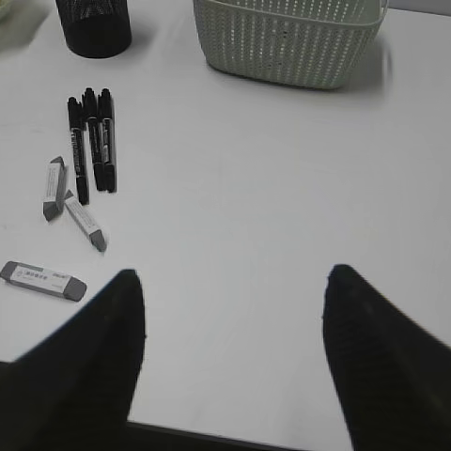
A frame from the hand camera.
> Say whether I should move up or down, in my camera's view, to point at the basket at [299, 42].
Up
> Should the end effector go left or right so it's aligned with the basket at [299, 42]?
Right
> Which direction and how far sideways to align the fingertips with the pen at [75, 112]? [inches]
Left 6.0 in
